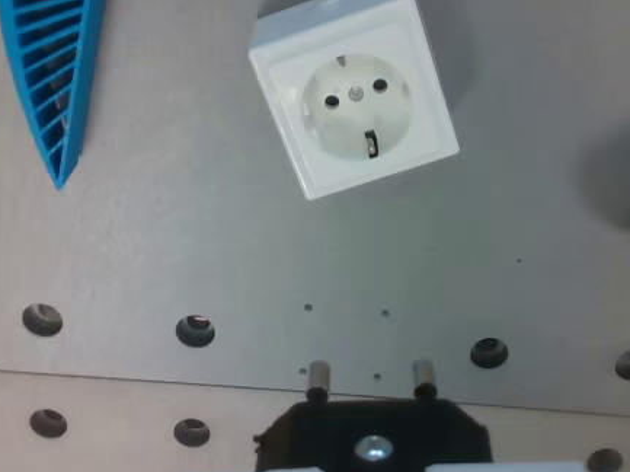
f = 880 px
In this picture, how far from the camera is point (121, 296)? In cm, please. 41.3 cm.
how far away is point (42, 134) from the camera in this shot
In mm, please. 345 mm.
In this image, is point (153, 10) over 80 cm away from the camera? No.
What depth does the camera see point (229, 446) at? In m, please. 0.451 m.
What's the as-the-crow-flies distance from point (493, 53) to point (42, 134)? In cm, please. 18.0 cm.
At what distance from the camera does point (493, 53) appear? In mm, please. 356 mm.
